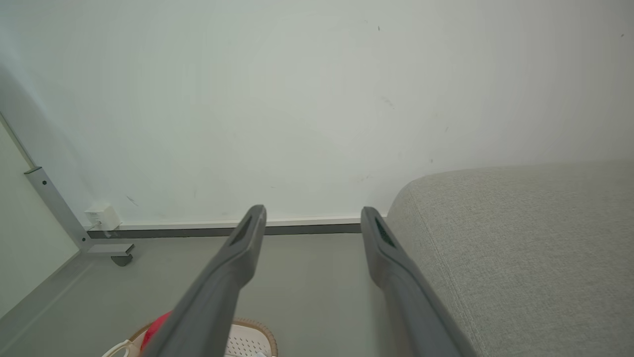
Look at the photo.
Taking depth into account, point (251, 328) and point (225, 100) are 57.0 cm apart.
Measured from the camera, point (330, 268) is 73.2 cm away.
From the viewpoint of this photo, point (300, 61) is 59.5 cm away.
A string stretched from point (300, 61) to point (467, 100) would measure 43.1 cm.
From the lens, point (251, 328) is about 44.8 cm away.
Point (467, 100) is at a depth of 59.9 cm.
